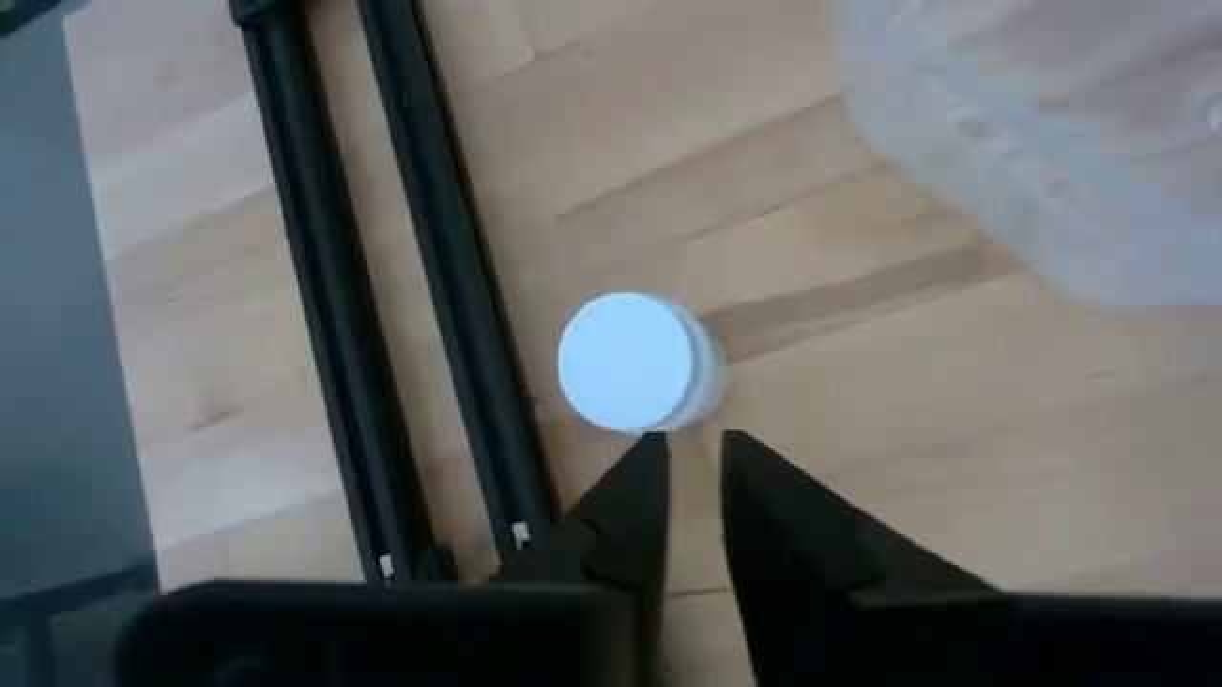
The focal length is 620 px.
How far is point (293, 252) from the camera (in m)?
0.26
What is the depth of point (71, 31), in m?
0.32
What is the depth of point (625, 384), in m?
0.17
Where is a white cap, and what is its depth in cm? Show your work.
Position in the image: (634, 369)
Edge pixels: (558, 370), (710, 354)
Apparent size = √((710 - 558)² + (370 - 354)²) = 153 px
Real size ≈ 4.2 cm
Depth = focal length × real size / apparent size = 620 × 4.2 / 153 = 17.0 cm
